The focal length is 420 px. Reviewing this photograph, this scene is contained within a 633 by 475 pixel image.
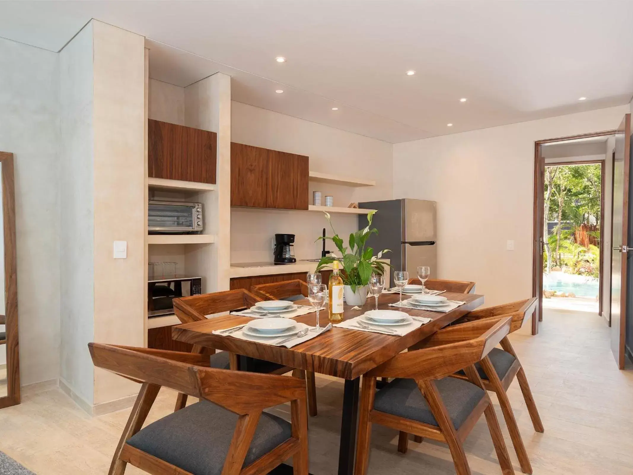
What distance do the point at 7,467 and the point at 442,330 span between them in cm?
218

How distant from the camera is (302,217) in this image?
481cm

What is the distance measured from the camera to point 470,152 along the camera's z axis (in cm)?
527

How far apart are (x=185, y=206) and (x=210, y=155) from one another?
45 cm

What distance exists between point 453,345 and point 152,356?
3.16 ft

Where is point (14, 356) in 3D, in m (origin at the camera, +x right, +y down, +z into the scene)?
(-2.01, 0.79, 2.89)

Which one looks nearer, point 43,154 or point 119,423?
point 119,423

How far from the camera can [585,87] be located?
3650mm

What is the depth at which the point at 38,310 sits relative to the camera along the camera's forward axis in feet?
10.1

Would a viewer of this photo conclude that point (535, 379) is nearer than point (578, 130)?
Yes

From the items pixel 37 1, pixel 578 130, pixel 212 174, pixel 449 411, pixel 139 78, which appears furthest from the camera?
pixel 578 130

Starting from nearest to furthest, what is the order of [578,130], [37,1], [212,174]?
[37,1]
[212,174]
[578,130]

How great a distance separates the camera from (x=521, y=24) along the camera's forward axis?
2.54 metres

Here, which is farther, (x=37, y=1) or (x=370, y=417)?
(x=37, y=1)

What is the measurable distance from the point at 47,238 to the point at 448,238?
438 centimetres

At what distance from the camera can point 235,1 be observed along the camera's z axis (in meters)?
2.37

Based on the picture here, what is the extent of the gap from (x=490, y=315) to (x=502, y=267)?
2.93 meters

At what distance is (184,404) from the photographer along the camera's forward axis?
78.0 inches

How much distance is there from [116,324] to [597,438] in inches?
115

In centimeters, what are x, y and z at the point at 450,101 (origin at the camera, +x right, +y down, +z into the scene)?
(130, -132, 404)

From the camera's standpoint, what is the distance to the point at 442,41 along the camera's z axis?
2.78m

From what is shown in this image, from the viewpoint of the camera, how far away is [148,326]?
10.0 feet

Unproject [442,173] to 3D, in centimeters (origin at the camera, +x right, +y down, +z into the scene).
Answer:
(168, -84, 553)
